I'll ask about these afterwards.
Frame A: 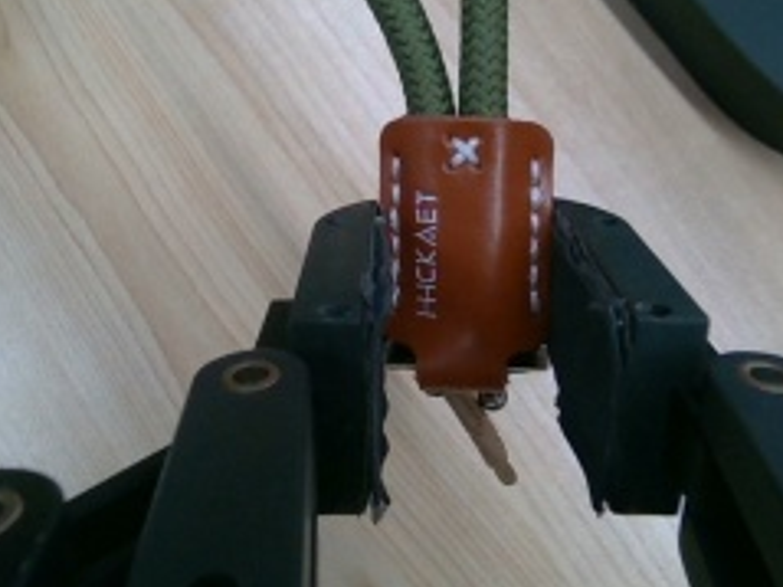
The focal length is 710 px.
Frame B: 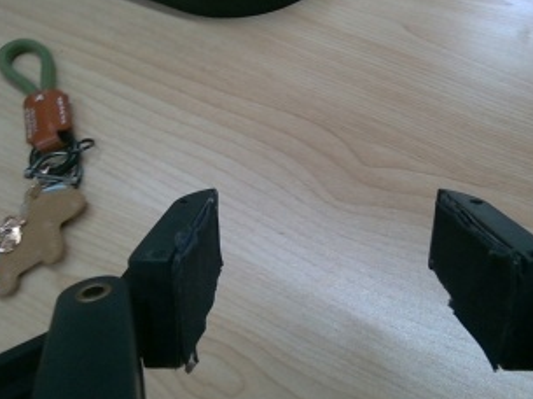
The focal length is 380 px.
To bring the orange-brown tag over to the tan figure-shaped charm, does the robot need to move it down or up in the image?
down
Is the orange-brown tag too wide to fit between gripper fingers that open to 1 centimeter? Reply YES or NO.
YES.
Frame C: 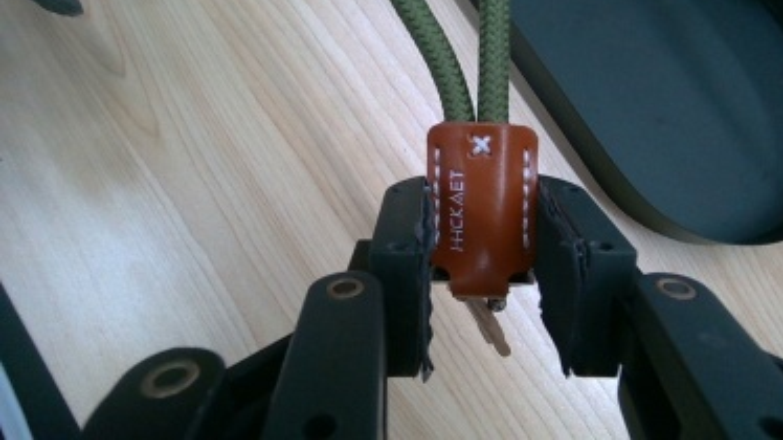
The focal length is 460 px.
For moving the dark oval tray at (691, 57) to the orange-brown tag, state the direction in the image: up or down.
down
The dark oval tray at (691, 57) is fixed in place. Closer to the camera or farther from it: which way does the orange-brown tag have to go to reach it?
farther
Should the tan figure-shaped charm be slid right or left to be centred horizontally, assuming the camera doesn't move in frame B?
right
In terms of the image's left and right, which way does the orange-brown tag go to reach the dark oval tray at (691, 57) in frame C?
right
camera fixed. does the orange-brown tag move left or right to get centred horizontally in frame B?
right
